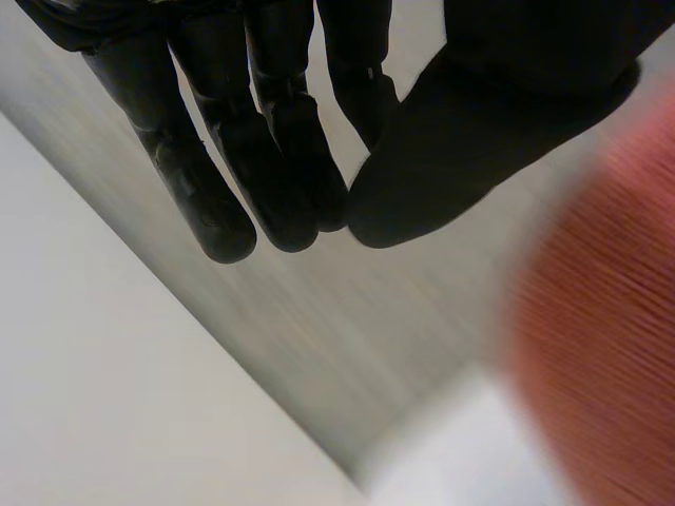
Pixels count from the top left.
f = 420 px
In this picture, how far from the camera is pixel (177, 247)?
22.8 inches.
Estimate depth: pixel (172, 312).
21.6 inches.
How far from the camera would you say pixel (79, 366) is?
15.4 inches.
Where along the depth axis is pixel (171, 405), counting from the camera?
16.9 inches.
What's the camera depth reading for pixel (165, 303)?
21.7 inches.
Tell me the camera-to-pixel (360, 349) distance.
22.9 inches.
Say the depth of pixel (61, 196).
21.4 inches.
